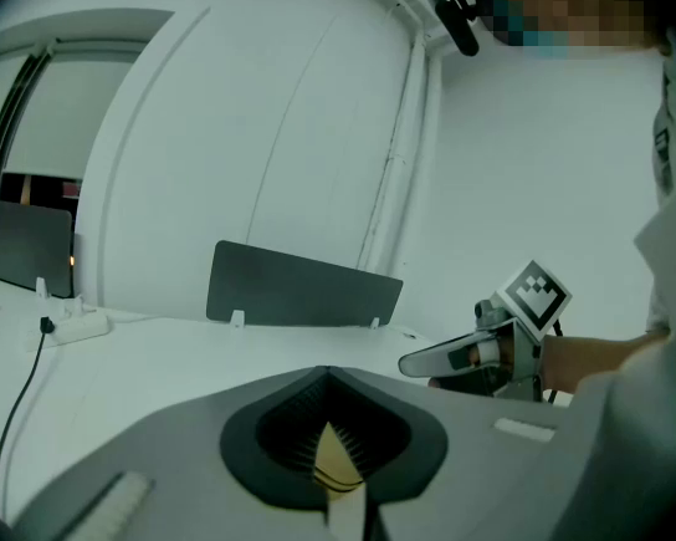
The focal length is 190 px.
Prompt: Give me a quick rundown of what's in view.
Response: A white table runs along a white wall, with dark grey panels standing at its back edge and a power strip with a black cable on the left. On the right, a person's arm reaches in next to a hand-held gripper with a square black-and-white marker on it. The camera's own grey gripper fills the bottom of the frame.

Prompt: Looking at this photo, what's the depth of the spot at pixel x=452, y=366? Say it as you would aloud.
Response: sixteen centimetres

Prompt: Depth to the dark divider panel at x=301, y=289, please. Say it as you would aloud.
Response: sixty centimetres

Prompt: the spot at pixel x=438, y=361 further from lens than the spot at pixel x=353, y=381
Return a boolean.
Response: true

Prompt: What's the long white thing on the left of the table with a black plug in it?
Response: It looks like a power strip.

